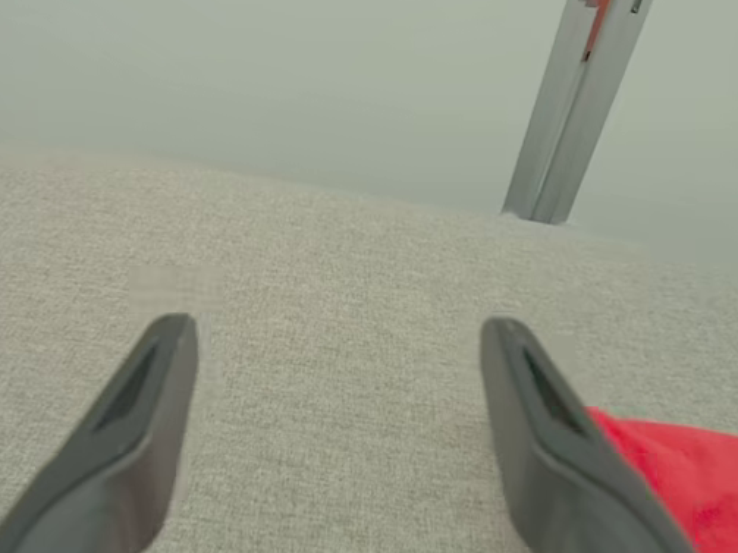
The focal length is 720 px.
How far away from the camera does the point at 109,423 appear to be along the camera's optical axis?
81mm

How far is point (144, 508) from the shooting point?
7.9cm

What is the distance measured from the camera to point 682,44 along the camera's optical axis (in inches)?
28.44

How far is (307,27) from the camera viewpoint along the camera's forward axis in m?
0.716

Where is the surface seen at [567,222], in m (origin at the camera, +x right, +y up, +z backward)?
(0.221, 0.061, -0.824)

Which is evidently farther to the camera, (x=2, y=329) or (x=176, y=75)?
(x=176, y=75)

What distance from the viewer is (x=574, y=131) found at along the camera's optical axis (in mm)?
770

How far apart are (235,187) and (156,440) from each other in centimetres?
39.0

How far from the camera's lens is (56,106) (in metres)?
0.758

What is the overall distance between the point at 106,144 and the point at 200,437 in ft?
1.986

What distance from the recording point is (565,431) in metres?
0.084

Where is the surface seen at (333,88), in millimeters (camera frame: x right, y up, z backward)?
(-37, 195, -747)

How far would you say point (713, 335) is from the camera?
0.387 m

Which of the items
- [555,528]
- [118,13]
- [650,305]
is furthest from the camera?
[118,13]

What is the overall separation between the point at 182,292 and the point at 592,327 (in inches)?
8.05

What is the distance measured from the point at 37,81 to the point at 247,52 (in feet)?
0.757

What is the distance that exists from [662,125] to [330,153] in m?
0.344

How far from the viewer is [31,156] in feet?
1.483

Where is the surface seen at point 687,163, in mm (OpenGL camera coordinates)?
(335, 119, -782)

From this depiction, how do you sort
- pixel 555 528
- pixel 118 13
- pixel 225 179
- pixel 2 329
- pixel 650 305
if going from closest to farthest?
pixel 555 528
pixel 2 329
pixel 650 305
pixel 225 179
pixel 118 13

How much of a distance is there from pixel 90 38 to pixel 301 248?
1.556 ft

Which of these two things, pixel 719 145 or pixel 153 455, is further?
pixel 719 145

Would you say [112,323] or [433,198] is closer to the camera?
[112,323]
